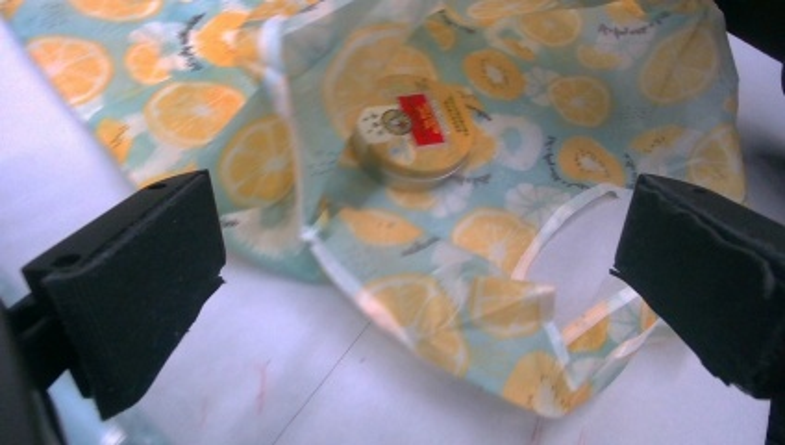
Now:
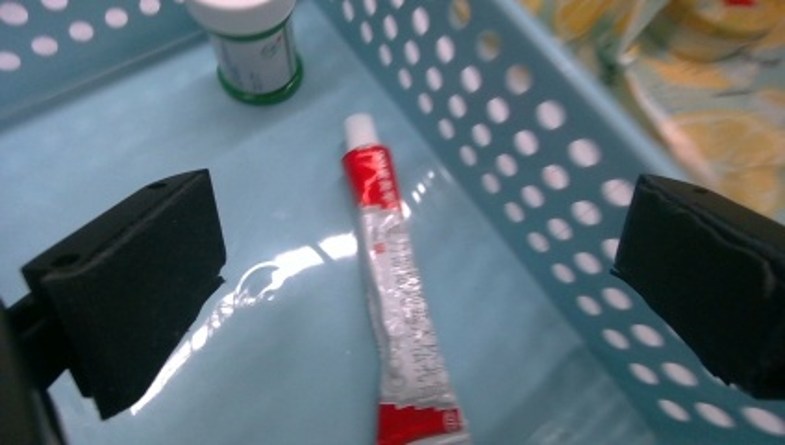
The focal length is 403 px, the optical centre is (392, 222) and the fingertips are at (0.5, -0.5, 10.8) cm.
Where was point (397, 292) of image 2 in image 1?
out of view
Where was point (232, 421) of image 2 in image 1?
out of view
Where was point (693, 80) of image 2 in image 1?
[386, 236]
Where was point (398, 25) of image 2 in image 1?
out of view
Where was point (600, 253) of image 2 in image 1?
out of view
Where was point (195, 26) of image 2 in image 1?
out of view
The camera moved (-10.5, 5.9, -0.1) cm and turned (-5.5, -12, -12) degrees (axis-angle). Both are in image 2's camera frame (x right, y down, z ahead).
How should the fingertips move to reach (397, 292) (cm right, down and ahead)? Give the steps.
Same point in image 1: out of view, so can't triangulate
Depth ≈ 14.8 cm
Right of the camera = (x - centre x) × depth / focal length = (397 - 392) × 14.8 / 403 = 0.2 cm
Down from the camera = (y - centre y) × depth / focal length = (292 - 222) × 14.8 / 403 = 2.6 cm
From the fingertips = (right, down, depth) - fingertips = (0.2, 2.6, 14.8) - (0.5, -0.5, 10.8) = (-0.3, 3.1, 4.0) cm
Between the fingers? no
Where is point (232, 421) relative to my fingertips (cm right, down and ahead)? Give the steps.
Same point in image 1: out of view, so can't triangulate
Depth ≈ 14.6 cm
Right of the camera = (x - centre x) × depth / focal length = (232 - 392) × 14.6 / 403 = -5.8 cm
Down from the camera = (y - centre y) × depth / focal length = (421 - 222) × 14.6 / 403 = 7.2 cm
From the fingertips = (right, down, depth) - fingertips = (-5.8, 7.2, 14.6) - (0.5, -0.5, 10.8) = (-6.3, 7.7, 3.8) cm
Between the fingers? no
